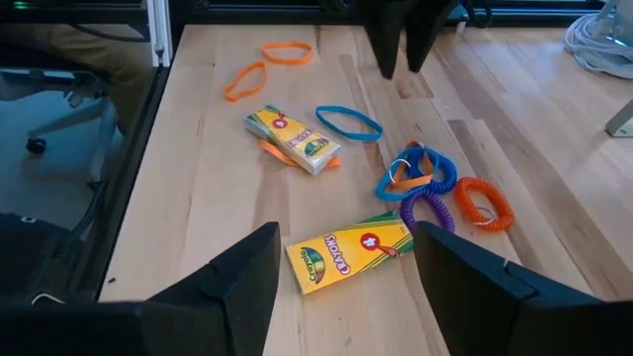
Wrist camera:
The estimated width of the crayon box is 34 millimeters.
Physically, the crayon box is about 95 millimeters in length.
